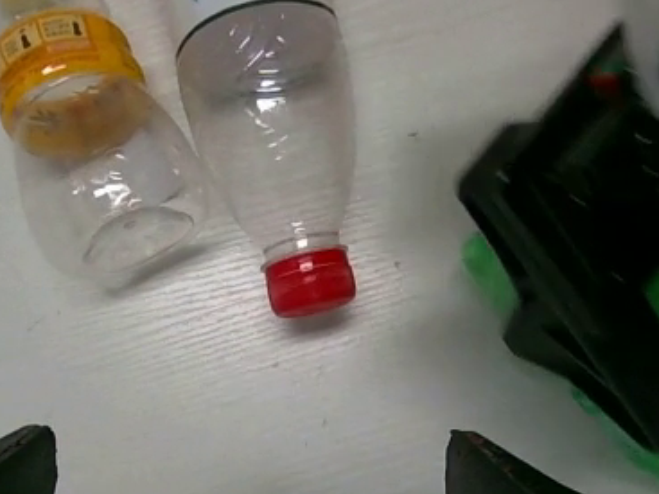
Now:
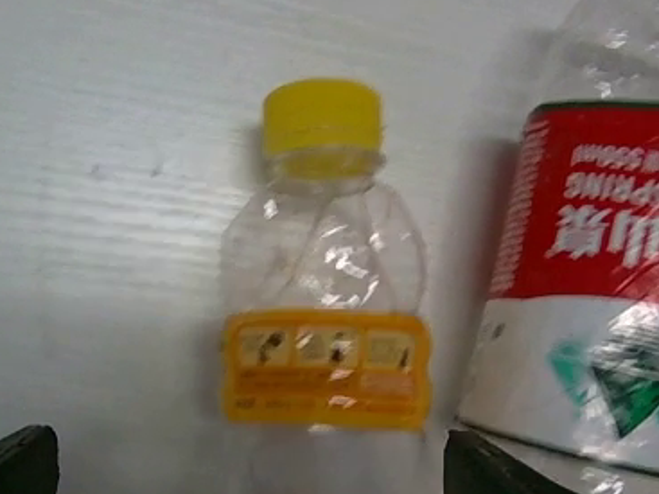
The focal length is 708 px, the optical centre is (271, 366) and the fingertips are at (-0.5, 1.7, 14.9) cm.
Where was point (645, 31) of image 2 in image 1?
out of view
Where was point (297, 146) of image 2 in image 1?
out of view
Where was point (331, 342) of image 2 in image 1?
[19, 37]
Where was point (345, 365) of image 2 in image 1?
[33, 46]
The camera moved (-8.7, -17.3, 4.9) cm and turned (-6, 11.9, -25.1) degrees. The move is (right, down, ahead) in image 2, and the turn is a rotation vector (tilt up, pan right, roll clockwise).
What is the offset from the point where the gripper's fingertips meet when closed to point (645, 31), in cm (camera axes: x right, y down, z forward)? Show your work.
In image 1: out of view, so can't triangulate
Depth ≈ 18.1 cm
Right of the camera ≈ 9.7 cm
Down from the camera ≈ -8.7 cm
From the fingertips = (right, down, depth) - fingertips = (9.7, -8.7, 18.1) - (-0.5, 1.7, 14.9) = (10.2, -10.4, 3.2) cm
Between the fingers? no
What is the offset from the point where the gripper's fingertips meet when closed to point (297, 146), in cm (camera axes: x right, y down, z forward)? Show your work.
In image 1: out of view, so can't triangulate
Depth ≈ 18.3 cm
Right of the camera = (x - centre x) × depth / focal length = (297 - 271) × 18.3 / 708 = 0.7 cm
Down from the camera = (y - centre y) × depth / focal length = (146 - 366) × 18.3 / 708 = -5.7 cm
From the fingertips = (right, down, depth) - fingertips = (0.7, -5.7, 18.3) - (-0.5, 1.7, 14.9) = (1.2, -7.4, 3.4) cm
Between the fingers? no
